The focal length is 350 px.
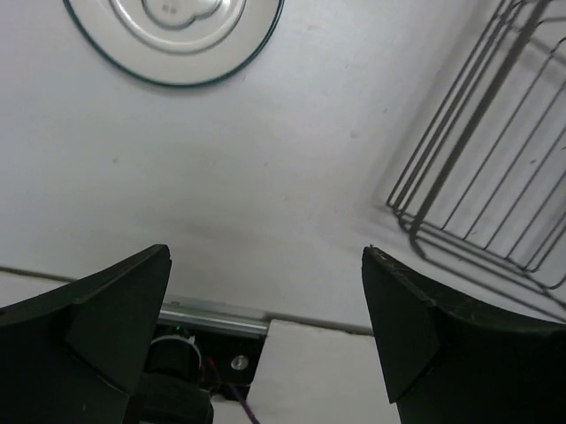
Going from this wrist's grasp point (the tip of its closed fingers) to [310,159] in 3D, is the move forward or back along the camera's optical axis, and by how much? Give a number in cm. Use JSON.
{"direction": "forward", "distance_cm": 19.9}

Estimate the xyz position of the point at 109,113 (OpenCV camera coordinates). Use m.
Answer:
(-0.153, -0.093, 0.315)

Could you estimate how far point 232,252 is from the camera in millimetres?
371

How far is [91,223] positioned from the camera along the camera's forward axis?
0.35 m

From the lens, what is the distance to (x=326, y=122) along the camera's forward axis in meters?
0.34

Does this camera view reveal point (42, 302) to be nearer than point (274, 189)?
Yes

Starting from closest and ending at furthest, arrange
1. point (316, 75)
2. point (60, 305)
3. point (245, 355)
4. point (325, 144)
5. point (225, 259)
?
1. point (60, 305)
2. point (316, 75)
3. point (325, 144)
4. point (225, 259)
5. point (245, 355)

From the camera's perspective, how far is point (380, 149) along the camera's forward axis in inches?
13.91

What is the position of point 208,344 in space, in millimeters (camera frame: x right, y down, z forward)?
(-78, 149, 399)

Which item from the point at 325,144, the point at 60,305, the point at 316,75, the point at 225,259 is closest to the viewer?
the point at 60,305

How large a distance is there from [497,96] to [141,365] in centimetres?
39.5

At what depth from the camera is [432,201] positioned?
1.238ft

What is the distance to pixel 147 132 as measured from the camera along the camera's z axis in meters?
0.32

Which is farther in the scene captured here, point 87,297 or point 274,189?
point 274,189

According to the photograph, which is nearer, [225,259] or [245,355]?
[225,259]

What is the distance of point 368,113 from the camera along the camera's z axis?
340 millimetres

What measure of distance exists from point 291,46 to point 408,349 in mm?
291

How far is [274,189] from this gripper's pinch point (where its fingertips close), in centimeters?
21.0

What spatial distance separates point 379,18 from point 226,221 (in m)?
0.24

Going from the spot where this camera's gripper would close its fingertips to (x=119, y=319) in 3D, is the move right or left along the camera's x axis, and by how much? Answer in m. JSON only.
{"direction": "left", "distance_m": 0.042}

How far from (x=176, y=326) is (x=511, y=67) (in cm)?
44.2

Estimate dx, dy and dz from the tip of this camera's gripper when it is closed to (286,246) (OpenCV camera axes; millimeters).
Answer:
(17, 16, 227)

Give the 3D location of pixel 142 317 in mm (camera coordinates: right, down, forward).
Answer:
(-47, 36, 121)

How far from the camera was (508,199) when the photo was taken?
38.7 cm

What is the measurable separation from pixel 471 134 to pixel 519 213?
0.12 meters

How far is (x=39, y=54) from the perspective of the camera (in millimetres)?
295

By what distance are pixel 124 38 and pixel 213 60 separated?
0.255 feet
